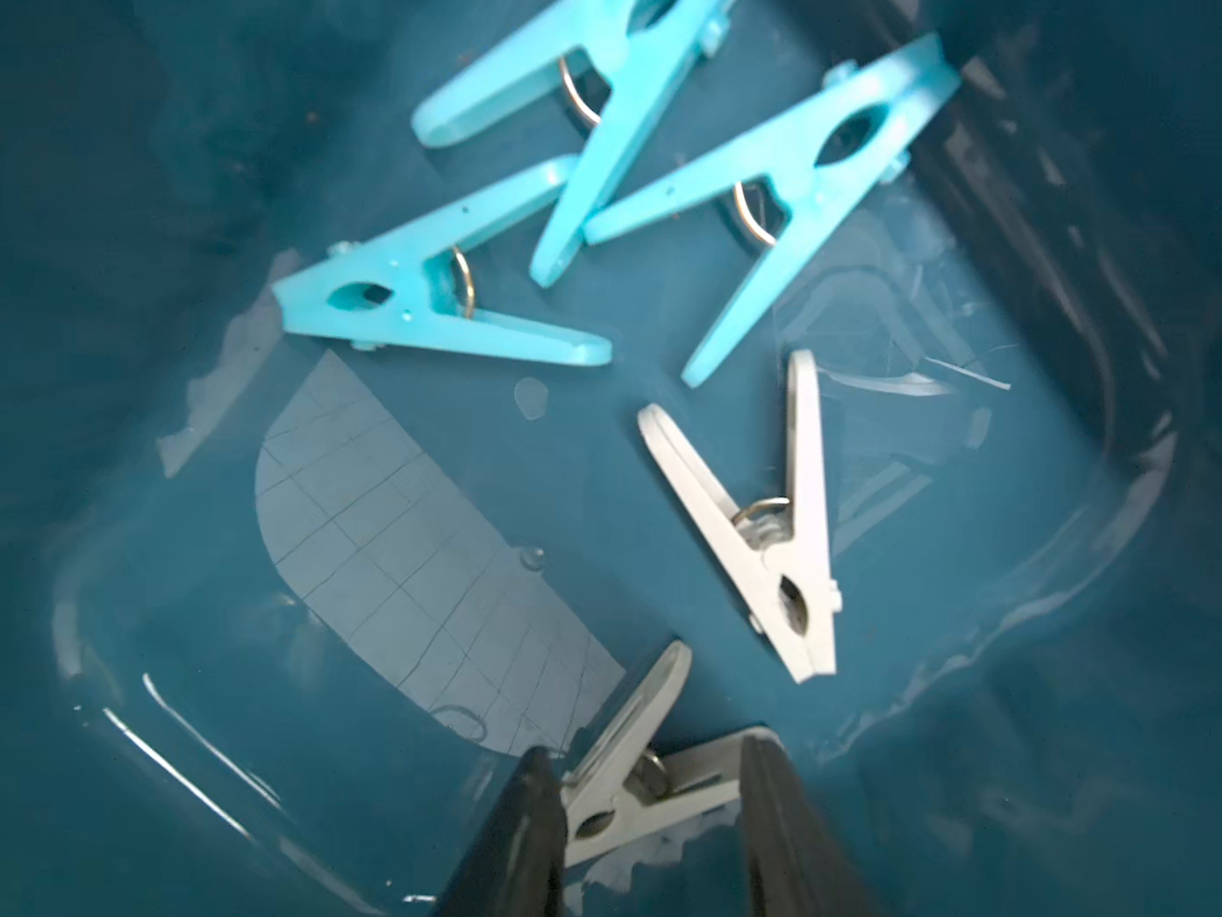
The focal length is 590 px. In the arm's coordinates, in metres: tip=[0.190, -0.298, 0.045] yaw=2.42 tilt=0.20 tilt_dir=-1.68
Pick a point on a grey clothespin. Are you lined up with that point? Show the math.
Grey clothespin: at (625, 787)
Where the gripper would land: (646, 650)
Error right in the image: about -0.004 m
Error up in the image: about -0.027 m
Image right, in the arm's axes = (cos(yaw), sin(yaw)) = (cos(2.42), sin(2.42)) = (-0.751, 0.661)
Image up, in the arm's axes = (-sin(yaw), cos(yaw)) = (-0.661, -0.751)
Move = error right * image right + error up * image up = -0.004 * (-0.751, 0.661) + (-0.027) * (-0.661, -0.751) = (0.021, 0.018) m
Target = tip + move = (0.190, -0.298) + (0.021, 0.018) = (0.211, -0.280) m
Distance to move = sqrt(0.021^2 + 0.018^2) = 0.028 m
Lined up (within 0.02 m)? 0.028 >= 0.02, so no
